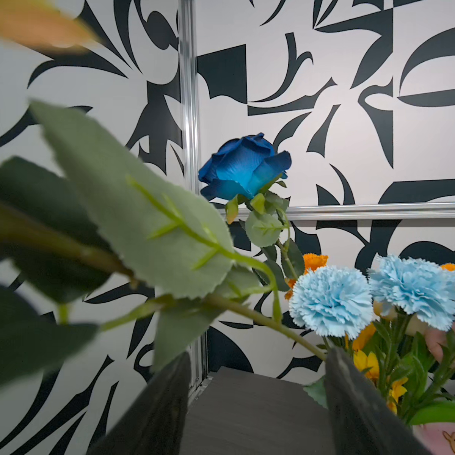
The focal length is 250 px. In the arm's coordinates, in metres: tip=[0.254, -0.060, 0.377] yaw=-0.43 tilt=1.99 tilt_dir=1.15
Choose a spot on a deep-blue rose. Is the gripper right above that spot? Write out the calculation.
Deep-blue rose: at (244, 165)
Spot straight below the gripper: (253, 362)
Offset right in the picture ≈ -0.007 m
Offset up in the picture ≈ 0.109 m
Picture right, in the arm's axes = (cos(yaw), sin(yaw)) = (cos(-0.43), sin(-0.43)) = (0.909, -0.417)
Picture up, in the arm's axes = (-sin(yaw), cos(yaw)) = (0.417, 0.909)
Move = offset right × picture right + offset up × picture up = -0.007 × (0.909, -0.417) + 0.109 × (0.417, 0.909) = (0.039, 0.102) m
Goal = tip + move = (0.254, -0.060) + (0.039, 0.102) = (0.293, 0.042) m
Length of the move = √(0.039² + 0.102²) = 0.109 m
Lined up (within 0.02 m)? 0.109 ≥ 0.02, so no
